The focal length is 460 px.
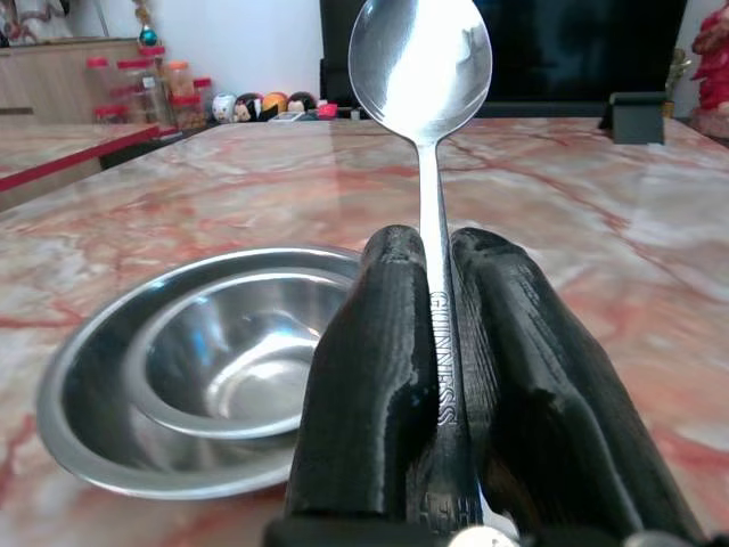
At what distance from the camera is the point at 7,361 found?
292 millimetres

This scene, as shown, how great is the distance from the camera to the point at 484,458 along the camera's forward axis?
0.210ft

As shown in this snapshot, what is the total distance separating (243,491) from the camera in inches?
5.57

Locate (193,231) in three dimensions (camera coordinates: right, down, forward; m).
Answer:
(-0.170, -0.034, 0.455)

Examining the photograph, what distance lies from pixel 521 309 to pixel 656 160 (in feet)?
2.134

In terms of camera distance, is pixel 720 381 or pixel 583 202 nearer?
pixel 720 381

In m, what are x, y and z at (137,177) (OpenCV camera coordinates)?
(-0.342, -0.134, 0.687)

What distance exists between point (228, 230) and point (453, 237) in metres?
0.391

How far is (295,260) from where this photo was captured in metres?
0.246

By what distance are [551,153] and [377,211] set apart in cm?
33.3

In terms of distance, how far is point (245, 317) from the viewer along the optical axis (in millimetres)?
239

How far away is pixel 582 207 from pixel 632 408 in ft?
1.454

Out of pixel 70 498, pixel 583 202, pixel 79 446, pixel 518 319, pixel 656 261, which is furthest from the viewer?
pixel 583 202

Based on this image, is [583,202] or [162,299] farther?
[583,202]

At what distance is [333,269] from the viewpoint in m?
0.243

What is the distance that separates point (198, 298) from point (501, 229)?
0.933ft

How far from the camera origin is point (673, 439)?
208 millimetres

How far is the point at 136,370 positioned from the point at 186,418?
4.6cm

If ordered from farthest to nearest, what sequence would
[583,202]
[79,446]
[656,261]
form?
[583,202] > [656,261] > [79,446]

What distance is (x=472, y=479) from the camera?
0.066 metres

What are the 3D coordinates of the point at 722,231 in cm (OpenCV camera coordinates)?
(30.7, -2.9, 39.0)

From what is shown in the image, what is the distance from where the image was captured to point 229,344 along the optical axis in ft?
0.765

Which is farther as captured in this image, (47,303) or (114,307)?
(47,303)
